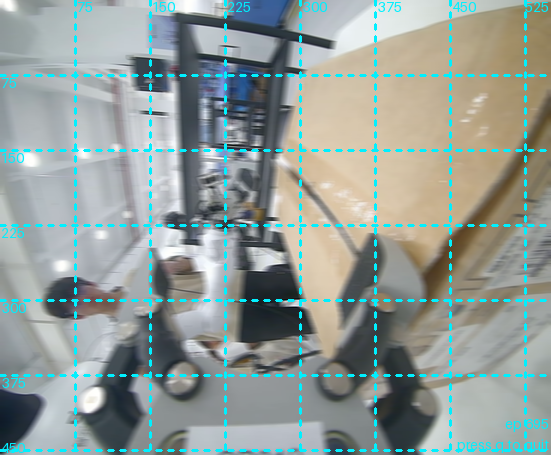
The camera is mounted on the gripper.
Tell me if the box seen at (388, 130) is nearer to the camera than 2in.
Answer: No.
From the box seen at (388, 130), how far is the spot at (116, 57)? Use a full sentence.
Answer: From the box seen at (388, 130) to the spot at (116, 57) it is 168in.
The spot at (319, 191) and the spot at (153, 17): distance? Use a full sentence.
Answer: The distance of the spot at (319, 191) from the spot at (153, 17) is about 158in.
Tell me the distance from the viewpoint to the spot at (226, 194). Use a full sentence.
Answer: The spot at (226, 194) appears at a camera distance of 19in.
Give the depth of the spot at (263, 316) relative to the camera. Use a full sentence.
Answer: The spot at (263, 316) sits 36in from the camera.
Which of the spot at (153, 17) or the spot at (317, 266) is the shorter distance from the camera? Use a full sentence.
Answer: Of the spot at (153, 17) and the spot at (317, 266), the shallower in depth is the spot at (317, 266).
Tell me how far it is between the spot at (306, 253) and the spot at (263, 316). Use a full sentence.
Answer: Going straight from the spot at (306, 253) to the spot at (263, 316) covers 31in.
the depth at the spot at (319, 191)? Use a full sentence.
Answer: The z-distance from the camera to the spot at (319, 191) is 7in.
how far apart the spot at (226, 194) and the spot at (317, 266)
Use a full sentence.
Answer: As the crow flies, the spot at (226, 194) to the spot at (317, 266) is 14in.
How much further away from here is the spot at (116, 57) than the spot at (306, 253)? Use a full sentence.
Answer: The extra depth of the spot at (116, 57) over the spot at (306, 253) is 100in.
